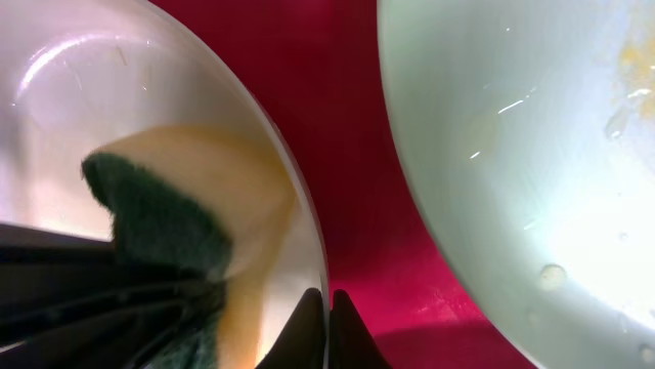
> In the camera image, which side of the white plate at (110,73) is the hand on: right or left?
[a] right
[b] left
[a] right
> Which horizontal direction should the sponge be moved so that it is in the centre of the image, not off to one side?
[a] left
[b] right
[b] right
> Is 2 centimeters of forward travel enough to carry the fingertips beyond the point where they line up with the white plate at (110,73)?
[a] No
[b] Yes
[a] No
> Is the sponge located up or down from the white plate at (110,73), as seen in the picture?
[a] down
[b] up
[a] down
